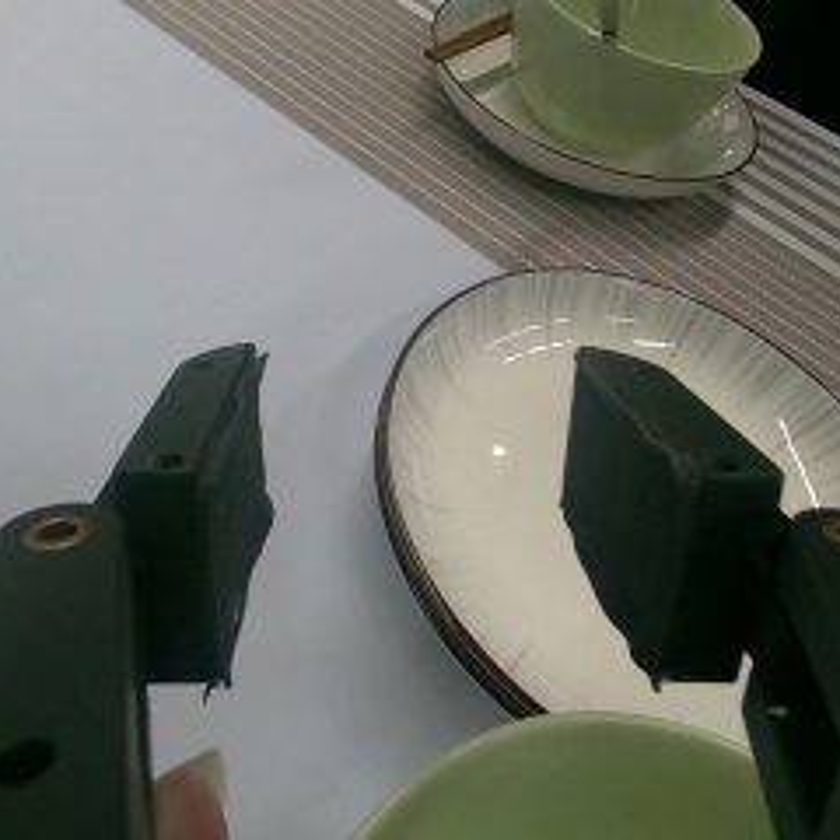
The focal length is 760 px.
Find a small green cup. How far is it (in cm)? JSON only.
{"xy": [617, 92], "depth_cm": 34.3}
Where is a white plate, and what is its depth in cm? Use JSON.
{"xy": [680, 166], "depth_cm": 38.5}
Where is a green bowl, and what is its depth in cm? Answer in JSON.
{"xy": [572, 775], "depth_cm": 13.5}
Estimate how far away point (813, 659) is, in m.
0.06
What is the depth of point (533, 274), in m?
0.27
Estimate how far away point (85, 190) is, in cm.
30.4
